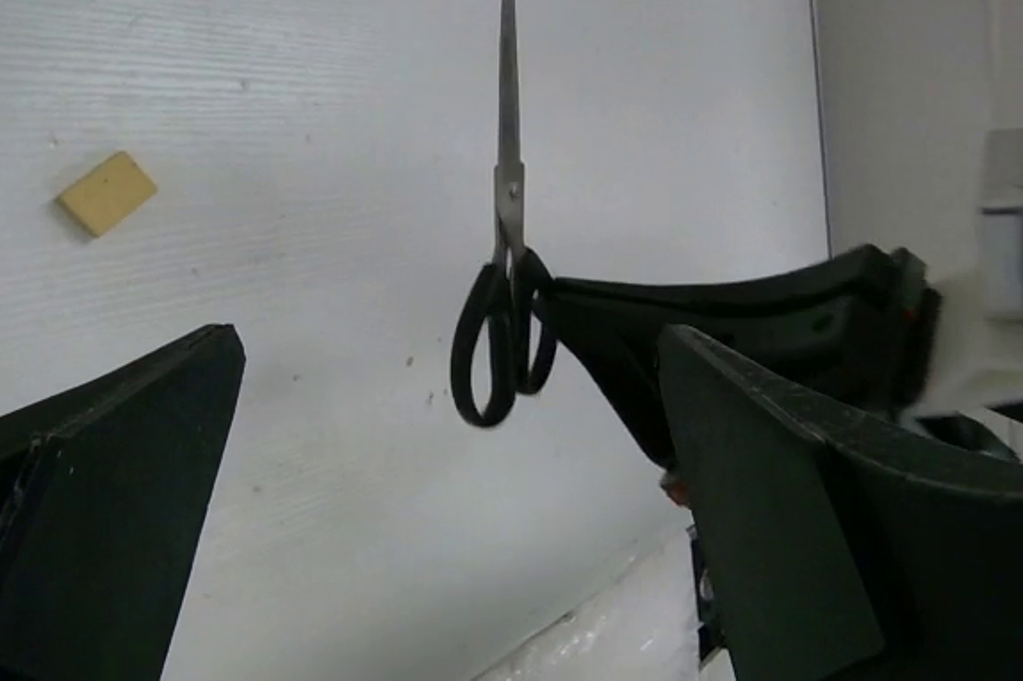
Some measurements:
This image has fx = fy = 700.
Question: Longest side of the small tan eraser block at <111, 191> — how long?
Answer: About 1.3 inches.

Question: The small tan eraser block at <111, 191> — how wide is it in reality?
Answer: About 0.9 inches.

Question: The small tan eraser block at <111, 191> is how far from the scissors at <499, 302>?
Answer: About 6.7 inches.

